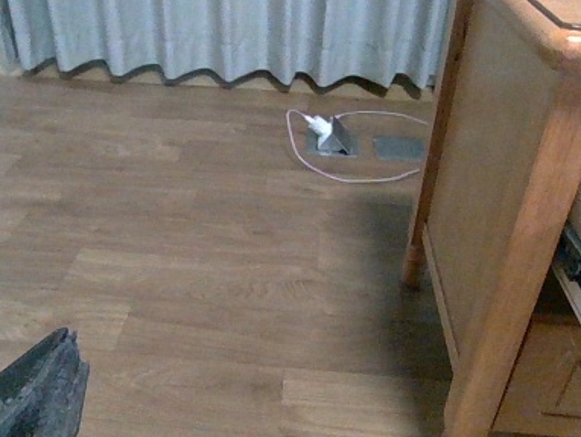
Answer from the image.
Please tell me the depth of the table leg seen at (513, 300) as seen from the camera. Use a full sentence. The camera is separated from the table leg seen at (513, 300) by 517 millimeters.
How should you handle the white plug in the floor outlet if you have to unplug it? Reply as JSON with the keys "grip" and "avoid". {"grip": "the plug body", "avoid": "pulling on the cord"}
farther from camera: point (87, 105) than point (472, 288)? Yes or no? Yes
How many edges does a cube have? A cube has 12 edges.
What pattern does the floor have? Wood-grain planks
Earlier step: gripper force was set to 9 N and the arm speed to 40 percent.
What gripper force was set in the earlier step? The gripper force was set to 9 N.
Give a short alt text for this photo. Wooden desk beside a floor outlet and curtain
